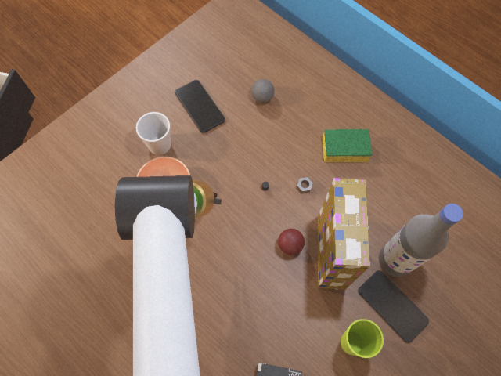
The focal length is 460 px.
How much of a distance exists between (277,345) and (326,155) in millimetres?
427

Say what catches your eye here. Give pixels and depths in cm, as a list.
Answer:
- box (343, 234): 79.9 cm
- ball (262, 91): 110.3 cm

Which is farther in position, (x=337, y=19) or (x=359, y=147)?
(x=337, y=19)

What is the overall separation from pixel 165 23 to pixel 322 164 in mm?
1332

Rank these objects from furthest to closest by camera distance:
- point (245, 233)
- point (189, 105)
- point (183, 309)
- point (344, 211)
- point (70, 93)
point (70, 93) → point (189, 105) → point (245, 233) → point (344, 211) → point (183, 309)

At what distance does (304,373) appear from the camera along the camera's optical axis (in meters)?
0.911

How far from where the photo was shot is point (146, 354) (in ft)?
1.605

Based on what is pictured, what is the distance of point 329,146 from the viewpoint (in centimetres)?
106.3

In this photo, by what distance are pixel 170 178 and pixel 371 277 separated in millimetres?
523

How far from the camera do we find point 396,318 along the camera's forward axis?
94.5 cm

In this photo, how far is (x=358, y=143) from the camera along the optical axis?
1.067 m

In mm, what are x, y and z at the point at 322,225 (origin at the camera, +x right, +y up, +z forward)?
(148, -76, 948)

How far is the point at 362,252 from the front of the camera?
2.582ft

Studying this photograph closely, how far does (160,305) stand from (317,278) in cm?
52.1

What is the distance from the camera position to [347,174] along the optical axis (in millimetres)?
1078

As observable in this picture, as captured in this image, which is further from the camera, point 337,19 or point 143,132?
point 337,19

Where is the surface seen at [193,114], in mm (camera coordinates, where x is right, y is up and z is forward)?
(-138, 178, 1127)

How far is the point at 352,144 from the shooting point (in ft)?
3.497
